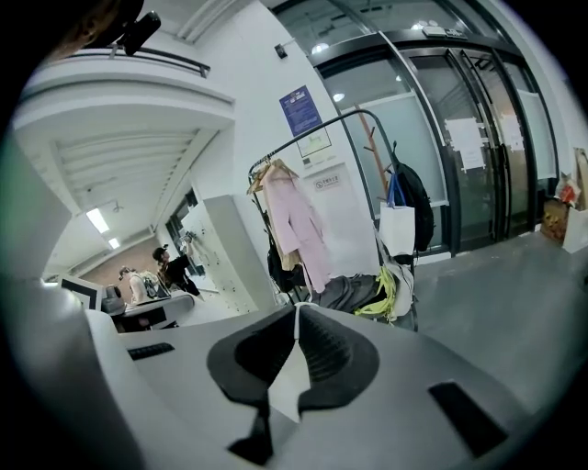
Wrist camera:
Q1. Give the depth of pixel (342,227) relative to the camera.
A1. The depth is 1349 mm.

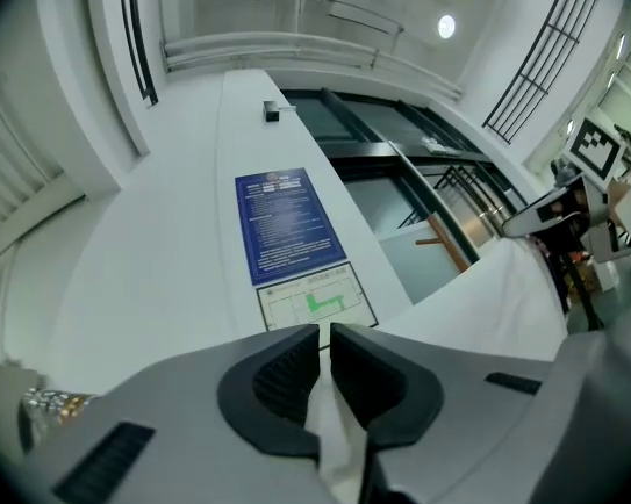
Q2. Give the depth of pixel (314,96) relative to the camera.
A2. The depth is 2202 mm.

